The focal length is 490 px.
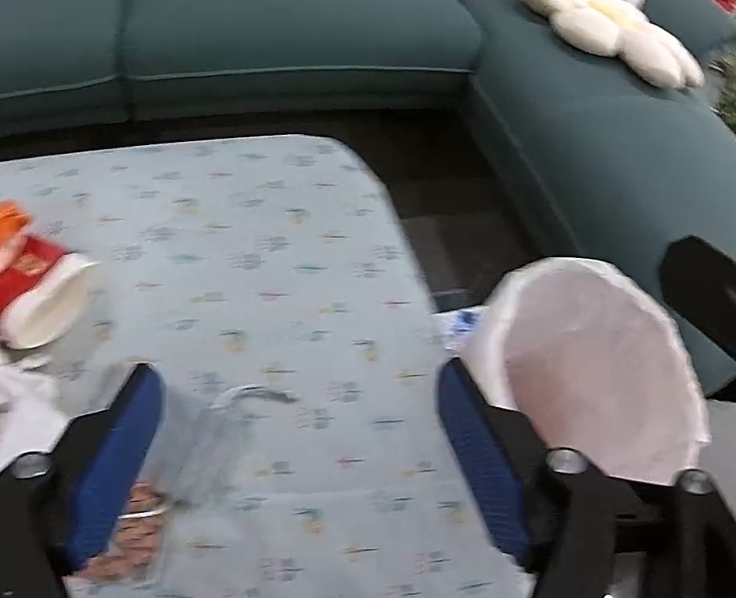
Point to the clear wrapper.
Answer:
(214, 438)

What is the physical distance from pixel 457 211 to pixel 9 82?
0.971 meters

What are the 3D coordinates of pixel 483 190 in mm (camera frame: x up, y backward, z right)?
(263, -1175, 293)

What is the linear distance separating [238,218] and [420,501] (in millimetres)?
271

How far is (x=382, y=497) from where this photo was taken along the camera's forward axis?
0.309m

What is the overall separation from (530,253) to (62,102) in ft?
3.337

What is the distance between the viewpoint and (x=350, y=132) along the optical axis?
3.829 feet

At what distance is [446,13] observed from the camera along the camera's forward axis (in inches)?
33.55

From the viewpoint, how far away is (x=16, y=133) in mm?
667

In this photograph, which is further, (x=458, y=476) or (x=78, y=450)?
(x=458, y=476)

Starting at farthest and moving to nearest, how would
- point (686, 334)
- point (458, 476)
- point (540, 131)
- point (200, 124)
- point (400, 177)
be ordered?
point (400, 177)
point (200, 124)
point (540, 131)
point (686, 334)
point (458, 476)

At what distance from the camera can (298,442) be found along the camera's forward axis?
1.034 ft

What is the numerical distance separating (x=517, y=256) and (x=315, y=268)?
0.794 meters

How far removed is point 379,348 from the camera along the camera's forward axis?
36.9 centimetres

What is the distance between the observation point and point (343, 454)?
1.046ft

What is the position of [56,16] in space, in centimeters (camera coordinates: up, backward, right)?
(46.9, -59.2, -51.6)

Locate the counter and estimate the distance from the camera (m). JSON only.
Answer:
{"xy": [294, 229], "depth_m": 0.411}

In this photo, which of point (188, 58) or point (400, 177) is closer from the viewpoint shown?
point (188, 58)

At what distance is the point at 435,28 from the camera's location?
833 millimetres
